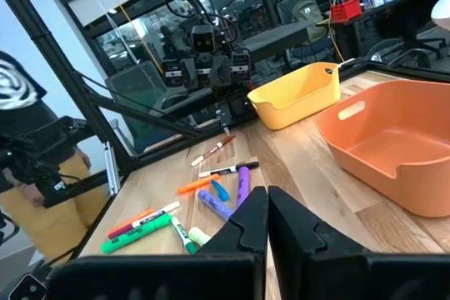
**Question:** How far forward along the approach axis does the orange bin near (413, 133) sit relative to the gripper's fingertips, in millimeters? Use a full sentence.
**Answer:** The gripper's remaining advance to be level with the orange bin near (413, 133) is 275 mm.

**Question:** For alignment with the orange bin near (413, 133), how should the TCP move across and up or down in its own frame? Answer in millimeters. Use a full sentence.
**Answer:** To line the gripper up with the orange bin near (413, 133) in its own frame, it should move 233 mm to the right and 58 mm down.

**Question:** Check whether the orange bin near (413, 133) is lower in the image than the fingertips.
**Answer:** No.

